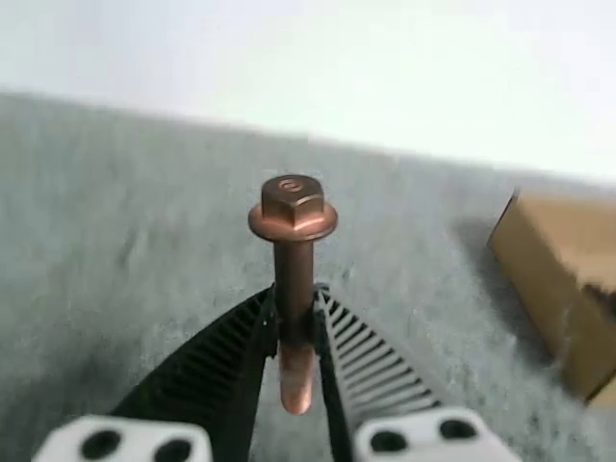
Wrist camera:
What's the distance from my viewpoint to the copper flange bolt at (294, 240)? 9.6 centimeters
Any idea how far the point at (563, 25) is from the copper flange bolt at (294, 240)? 42.8 centimeters
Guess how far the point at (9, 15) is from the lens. 38.1 centimeters
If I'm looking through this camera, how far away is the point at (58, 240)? 28.4 centimeters
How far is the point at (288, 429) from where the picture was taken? 21.0 centimeters
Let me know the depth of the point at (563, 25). 39.7 centimeters
